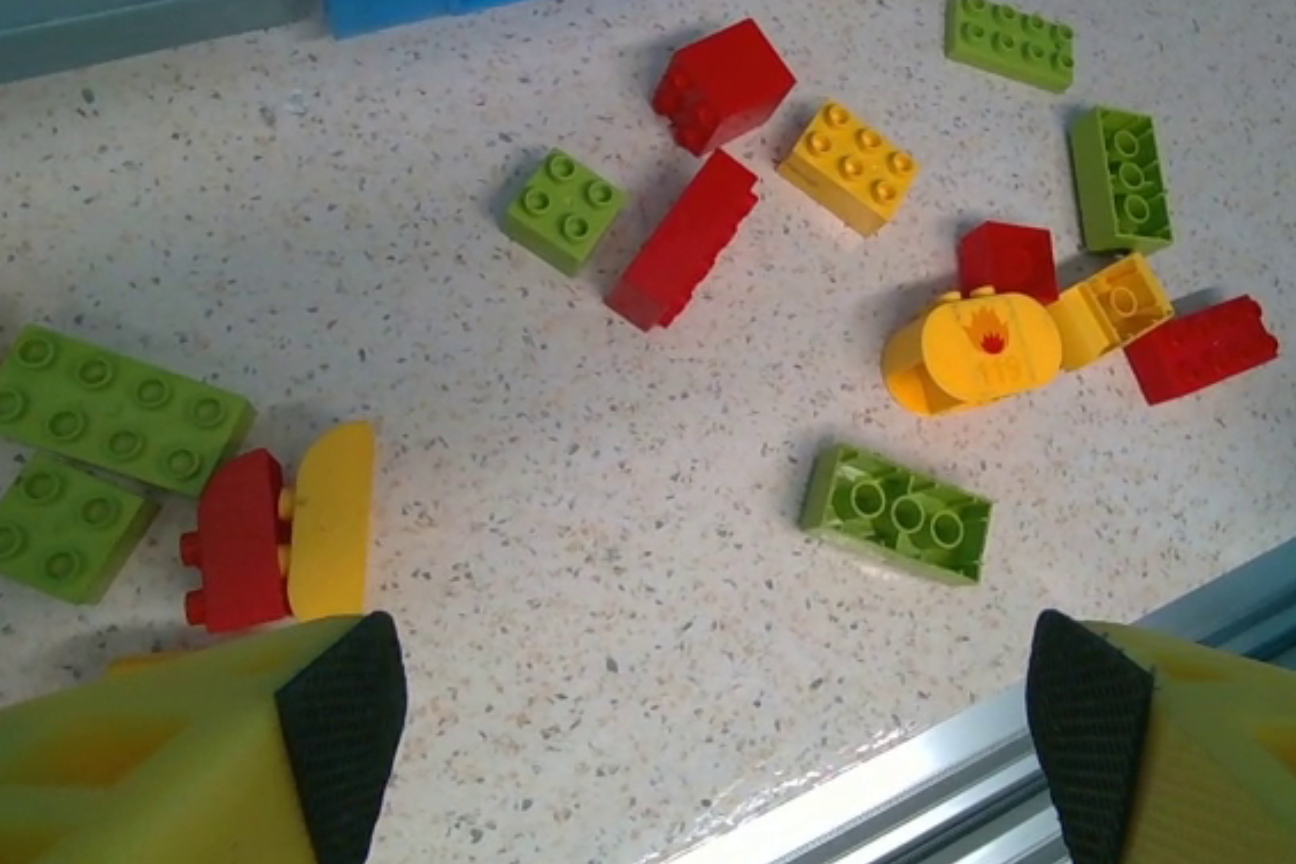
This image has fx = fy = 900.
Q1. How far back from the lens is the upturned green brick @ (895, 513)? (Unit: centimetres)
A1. 32.9 cm.

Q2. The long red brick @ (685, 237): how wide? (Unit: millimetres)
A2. 24 mm.

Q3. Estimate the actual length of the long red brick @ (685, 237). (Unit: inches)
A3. 2.7 in.

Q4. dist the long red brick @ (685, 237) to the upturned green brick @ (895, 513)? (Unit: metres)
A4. 0.127 m.

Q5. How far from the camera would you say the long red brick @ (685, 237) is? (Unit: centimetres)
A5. 31.1 cm.

